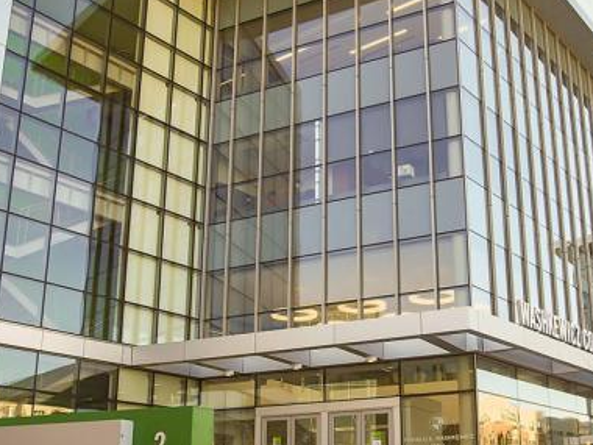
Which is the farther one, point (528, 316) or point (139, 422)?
point (528, 316)

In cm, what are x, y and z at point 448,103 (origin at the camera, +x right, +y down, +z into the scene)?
(428, -334, 2396)

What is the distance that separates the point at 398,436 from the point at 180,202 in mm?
10343

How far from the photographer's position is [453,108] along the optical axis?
23.9 meters

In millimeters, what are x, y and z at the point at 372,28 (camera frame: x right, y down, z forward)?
(2340, -5950, 26422)

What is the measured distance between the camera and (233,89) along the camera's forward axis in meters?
29.1

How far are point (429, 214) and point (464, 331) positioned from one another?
13.7 ft

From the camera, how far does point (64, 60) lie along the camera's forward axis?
2545 centimetres

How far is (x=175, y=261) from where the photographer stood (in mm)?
26945

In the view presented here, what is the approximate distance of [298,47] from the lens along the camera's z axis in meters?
27.9

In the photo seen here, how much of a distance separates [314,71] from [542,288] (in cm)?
980

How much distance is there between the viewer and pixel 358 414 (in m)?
23.6

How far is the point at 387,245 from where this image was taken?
77.7 feet

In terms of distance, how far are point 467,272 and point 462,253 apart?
558 mm

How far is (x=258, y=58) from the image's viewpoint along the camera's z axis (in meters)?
28.9

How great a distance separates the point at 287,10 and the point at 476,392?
14.2 metres

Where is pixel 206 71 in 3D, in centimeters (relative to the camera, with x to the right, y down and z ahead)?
(-304, -517, 2983)

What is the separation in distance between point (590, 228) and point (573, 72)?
6575 mm

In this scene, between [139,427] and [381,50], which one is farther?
[381,50]

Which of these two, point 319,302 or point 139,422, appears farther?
point 319,302

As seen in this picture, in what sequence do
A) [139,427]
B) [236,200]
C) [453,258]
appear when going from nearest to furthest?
[139,427]
[453,258]
[236,200]

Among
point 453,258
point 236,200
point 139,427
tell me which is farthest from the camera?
point 236,200

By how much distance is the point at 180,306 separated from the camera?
26695mm
